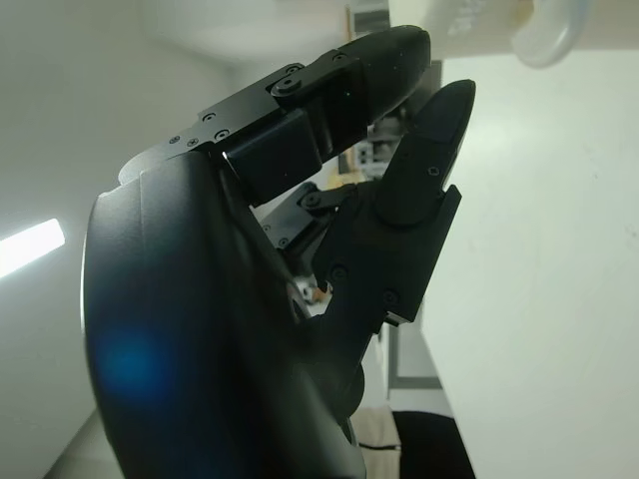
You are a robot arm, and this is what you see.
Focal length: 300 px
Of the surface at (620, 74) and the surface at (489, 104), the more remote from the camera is the surface at (489, 104).
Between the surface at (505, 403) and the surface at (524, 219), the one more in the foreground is the surface at (524, 219).
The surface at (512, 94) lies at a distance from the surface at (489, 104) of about 51 mm.
